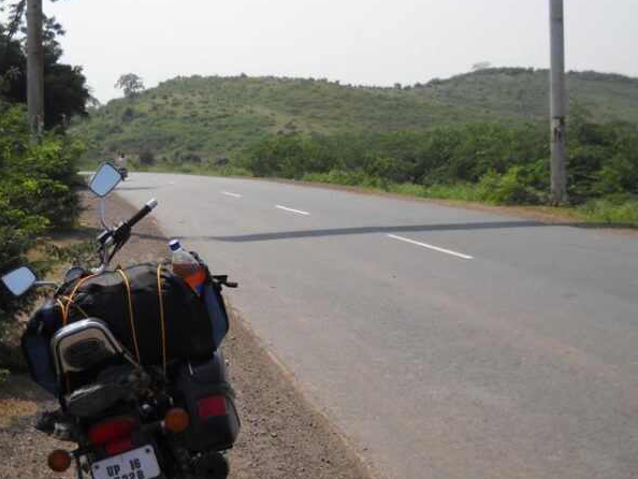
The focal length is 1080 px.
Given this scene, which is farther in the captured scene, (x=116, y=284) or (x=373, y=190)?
(x=373, y=190)

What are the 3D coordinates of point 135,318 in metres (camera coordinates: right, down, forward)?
(-0.76, 0.33, 4.51)

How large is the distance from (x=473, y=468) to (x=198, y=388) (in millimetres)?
2207

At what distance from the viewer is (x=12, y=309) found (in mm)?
7852

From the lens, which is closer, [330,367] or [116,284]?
[116,284]

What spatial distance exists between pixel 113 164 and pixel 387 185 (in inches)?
1278

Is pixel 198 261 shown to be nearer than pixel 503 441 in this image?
Yes

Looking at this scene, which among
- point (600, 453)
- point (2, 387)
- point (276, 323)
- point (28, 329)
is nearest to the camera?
point (28, 329)

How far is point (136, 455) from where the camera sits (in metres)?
4.13

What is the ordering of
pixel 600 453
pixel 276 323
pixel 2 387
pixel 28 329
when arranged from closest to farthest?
pixel 28 329, pixel 600 453, pixel 2 387, pixel 276 323

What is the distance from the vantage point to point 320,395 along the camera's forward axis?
7.87m

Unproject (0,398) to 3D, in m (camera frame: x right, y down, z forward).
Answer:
(-2.20, 1.10, 7.43)

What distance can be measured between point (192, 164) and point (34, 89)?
155ft

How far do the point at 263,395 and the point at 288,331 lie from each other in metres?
2.62

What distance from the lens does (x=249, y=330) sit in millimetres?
10399

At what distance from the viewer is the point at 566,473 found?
6006mm

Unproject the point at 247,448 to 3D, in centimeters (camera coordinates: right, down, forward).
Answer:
(-42, 124, 644)

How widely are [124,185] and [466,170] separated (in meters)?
12.7

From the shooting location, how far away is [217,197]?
101ft

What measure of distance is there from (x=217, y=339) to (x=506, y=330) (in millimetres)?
5839

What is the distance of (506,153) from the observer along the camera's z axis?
37872mm

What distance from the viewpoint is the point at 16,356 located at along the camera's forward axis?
7977mm

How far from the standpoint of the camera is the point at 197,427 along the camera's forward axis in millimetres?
4415
